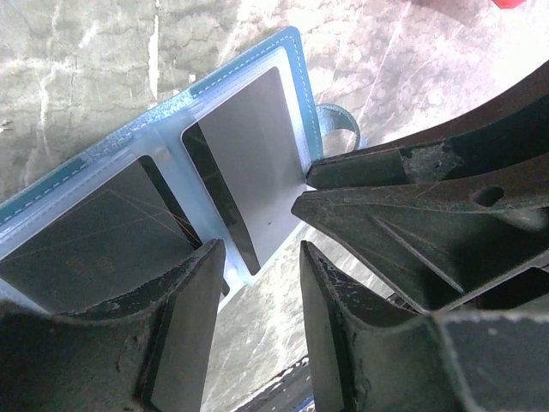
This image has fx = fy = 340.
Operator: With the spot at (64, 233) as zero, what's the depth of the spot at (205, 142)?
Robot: 26 millimeters.
